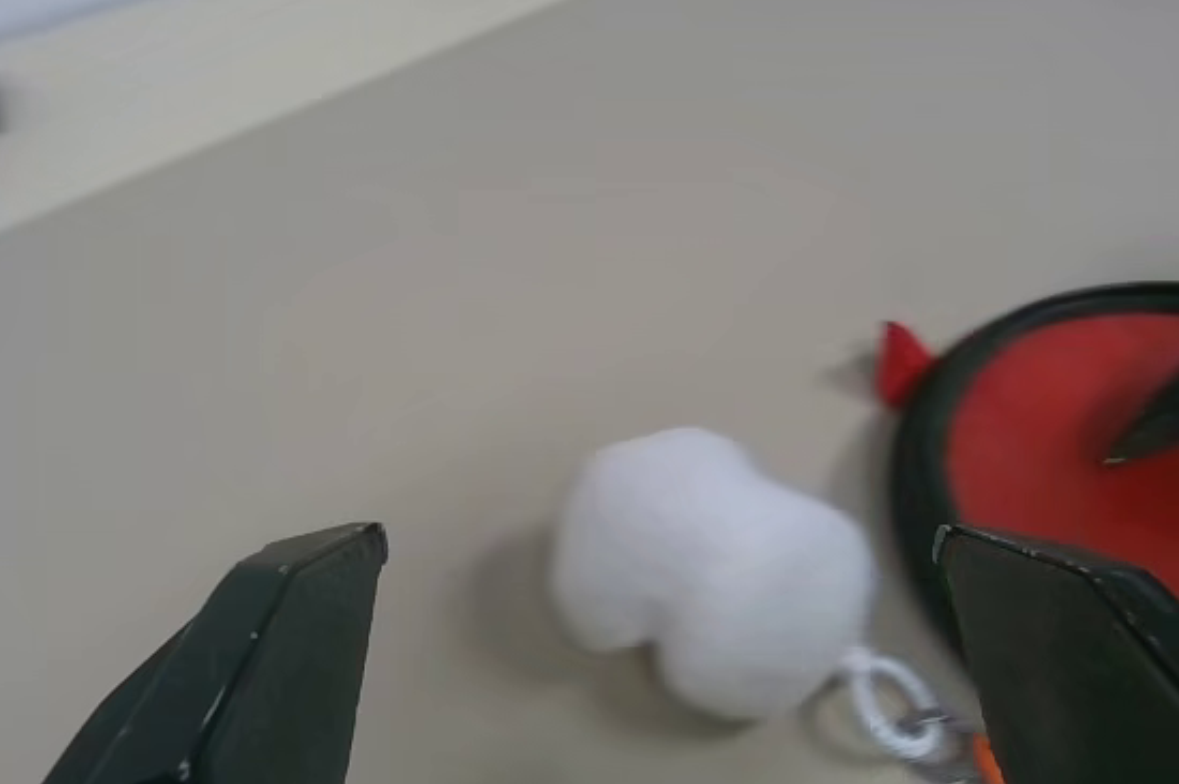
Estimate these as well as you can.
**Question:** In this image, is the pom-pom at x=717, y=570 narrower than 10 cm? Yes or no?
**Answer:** yes

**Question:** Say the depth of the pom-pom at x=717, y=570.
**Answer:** 17.0 cm

